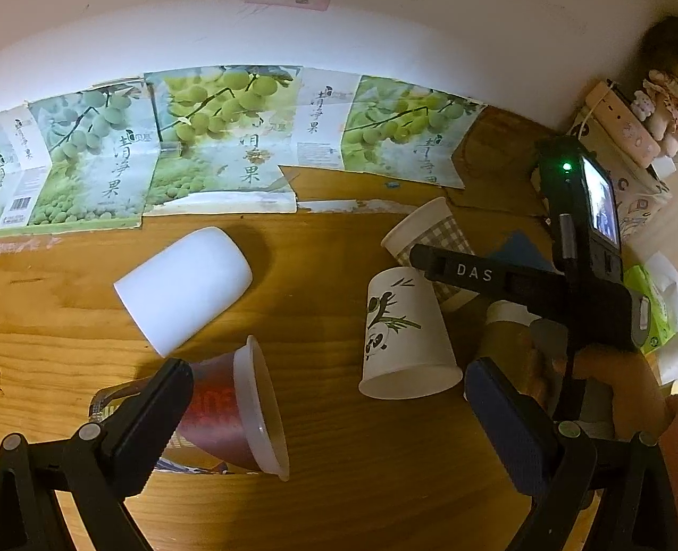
Compute the depth of the red cup at pixel (233, 414) in camera coordinates.
Answer: Roughly 14.2 centimeters from the viewpoint.
What's the range from the camera to the panda cup at pixel (403, 334)?
Answer: The panda cup at pixel (403, 334) sits about 20.6 centimeters away.
Need to know how much deeper the surface at (104, 147) is than the surface at (434, 478).
Answer: My estimate is 6.3 centimeters.
i need the depth for the surface at (116, 245)
Answer: Its depth is about 24.8 centimeters.
Could you check which is nearer to the camera, the surface at (290, 487) or the surface at (426, 410)?
Answer: The surface at (290, 487) is the nearer one.
Measure the red cup at pixel (233, 414) to the panda cup at pixel (403, 334), straight line.
Answer: Roughly 11.6 centimeters in a straight line.
Which lies at the greater depth: the surface at (158, 519) or the surface at (590, 224)?
Answer: The farther one is the surface at (158, 519).
